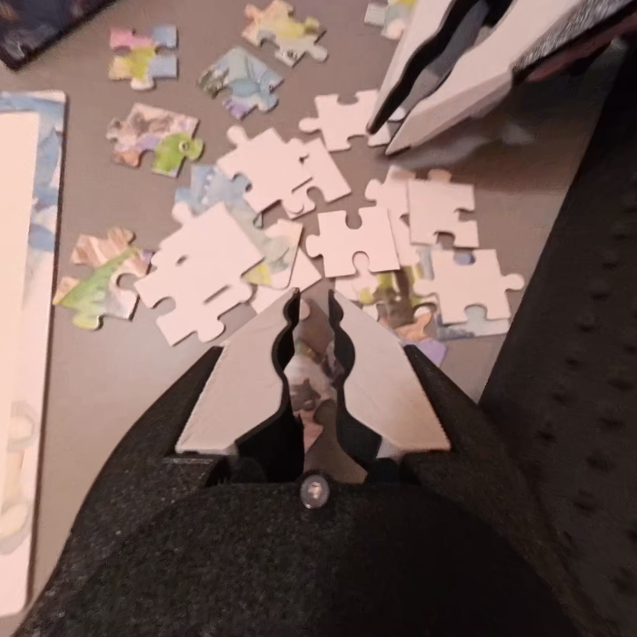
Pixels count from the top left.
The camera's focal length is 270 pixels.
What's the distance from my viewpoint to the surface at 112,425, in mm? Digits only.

147

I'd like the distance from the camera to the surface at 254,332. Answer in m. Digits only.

0.101

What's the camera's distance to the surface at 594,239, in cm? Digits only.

16.3

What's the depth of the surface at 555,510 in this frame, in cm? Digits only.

12.8

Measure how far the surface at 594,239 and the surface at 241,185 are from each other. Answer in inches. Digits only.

8.8

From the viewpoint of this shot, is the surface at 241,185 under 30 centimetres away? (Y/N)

Y.

